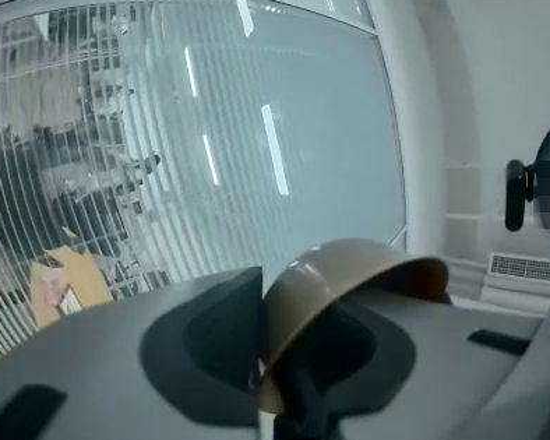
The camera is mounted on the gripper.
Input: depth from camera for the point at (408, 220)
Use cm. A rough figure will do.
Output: 111 centimetres
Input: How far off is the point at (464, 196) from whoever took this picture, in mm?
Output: 1496 millimetres
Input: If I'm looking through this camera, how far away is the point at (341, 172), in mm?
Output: 702 millimetres
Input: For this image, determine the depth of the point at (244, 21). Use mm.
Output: 384 millimetres
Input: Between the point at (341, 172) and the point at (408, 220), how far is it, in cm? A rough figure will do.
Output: 69 centimetres
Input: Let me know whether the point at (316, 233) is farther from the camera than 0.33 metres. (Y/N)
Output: Y
